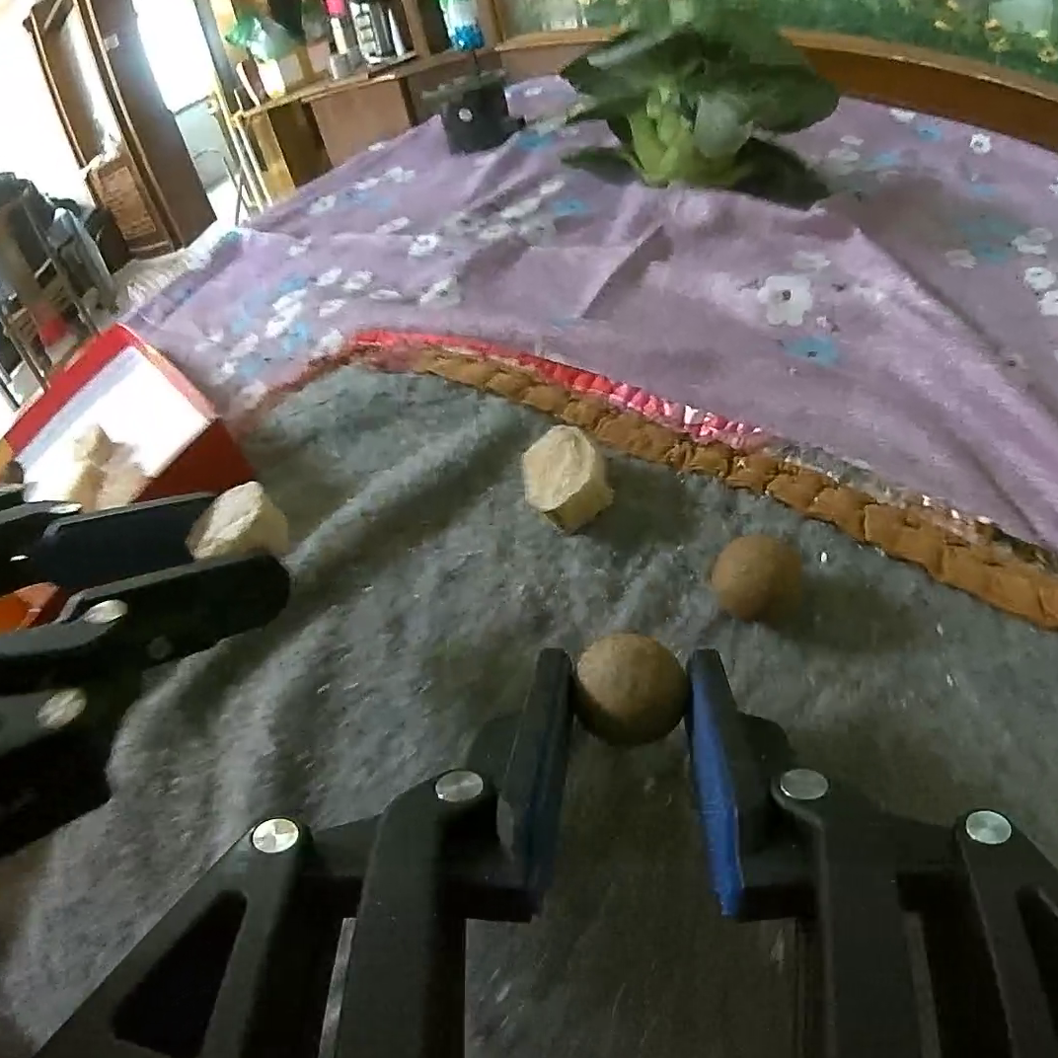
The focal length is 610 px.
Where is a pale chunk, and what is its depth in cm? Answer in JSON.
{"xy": [242, 521], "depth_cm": 12.3}
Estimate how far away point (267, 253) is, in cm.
36.6
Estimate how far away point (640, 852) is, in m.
0.117
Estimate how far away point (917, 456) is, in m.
0.170
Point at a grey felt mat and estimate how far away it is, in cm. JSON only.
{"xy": [415, 654], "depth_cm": 15.2}
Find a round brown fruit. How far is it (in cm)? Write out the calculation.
Position in the image: (629, 686)
Opposite edges: (573, 690), (688, 690)
Size in the image = 688 - 573 = 115 px
Physical size: about 2.1 cm
Depth = focal length * physical size / size in the image = 610 * 2.1 / 115 = 11.1 cm
